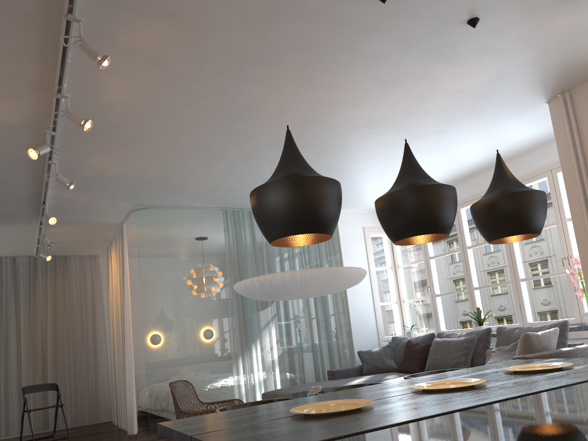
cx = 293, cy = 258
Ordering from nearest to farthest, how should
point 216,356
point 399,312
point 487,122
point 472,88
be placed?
point 472,88, point 487,122, point 216,356, point 399,312

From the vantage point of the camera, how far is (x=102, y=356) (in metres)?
8.31

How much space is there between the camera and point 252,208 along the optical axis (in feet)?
7.26

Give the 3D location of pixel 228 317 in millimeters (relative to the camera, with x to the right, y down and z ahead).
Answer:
(-816, 733, 6359)

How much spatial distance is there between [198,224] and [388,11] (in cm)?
402

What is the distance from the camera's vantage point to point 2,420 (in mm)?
7506

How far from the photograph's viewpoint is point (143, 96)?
357 centimetres

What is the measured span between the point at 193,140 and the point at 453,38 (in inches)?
89.1

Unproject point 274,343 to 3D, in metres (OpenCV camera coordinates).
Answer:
(-0.26, 1.10, 6.58)

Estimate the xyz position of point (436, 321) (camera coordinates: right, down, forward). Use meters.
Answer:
(1.97, 0.87, 7.03)

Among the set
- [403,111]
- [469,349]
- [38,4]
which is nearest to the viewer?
[38,4]

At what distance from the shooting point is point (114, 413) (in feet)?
24.7

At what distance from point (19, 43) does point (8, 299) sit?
6078 millimetres

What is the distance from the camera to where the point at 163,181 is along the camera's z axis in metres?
5.36

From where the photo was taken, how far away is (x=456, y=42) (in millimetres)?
3340

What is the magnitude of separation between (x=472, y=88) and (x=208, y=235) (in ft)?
11.9

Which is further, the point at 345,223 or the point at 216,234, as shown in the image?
the point at 345,223

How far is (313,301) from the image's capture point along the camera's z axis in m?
6.97

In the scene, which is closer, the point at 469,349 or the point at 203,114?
the point at 203,114

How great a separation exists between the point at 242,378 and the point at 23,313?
3955 millimetres

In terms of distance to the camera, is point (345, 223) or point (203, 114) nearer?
point (203, 114)

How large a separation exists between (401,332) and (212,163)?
4.06m

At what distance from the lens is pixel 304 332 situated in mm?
6814
